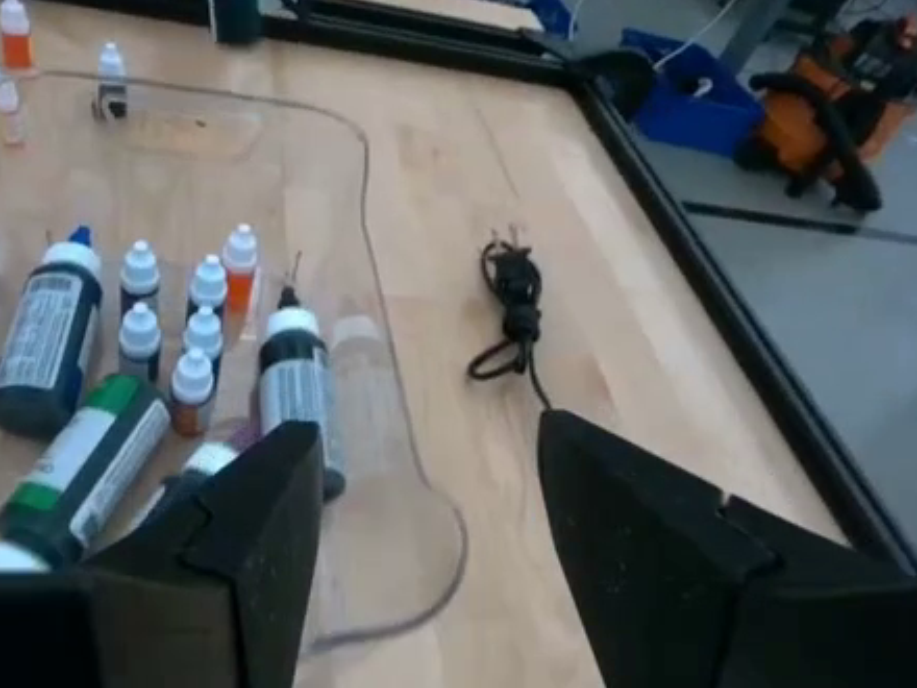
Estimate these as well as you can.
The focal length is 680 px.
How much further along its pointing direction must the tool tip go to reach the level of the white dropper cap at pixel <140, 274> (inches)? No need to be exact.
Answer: 8 inches
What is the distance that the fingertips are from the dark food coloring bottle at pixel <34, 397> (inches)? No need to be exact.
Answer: 8 inches
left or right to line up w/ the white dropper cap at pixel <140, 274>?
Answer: Left
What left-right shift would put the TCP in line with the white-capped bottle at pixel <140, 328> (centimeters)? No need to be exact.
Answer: Left 11 centimeters
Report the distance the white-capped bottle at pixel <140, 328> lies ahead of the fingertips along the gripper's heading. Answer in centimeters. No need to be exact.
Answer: 19 centimeters
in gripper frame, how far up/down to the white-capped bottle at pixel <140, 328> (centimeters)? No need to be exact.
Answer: Down 5 centimeters
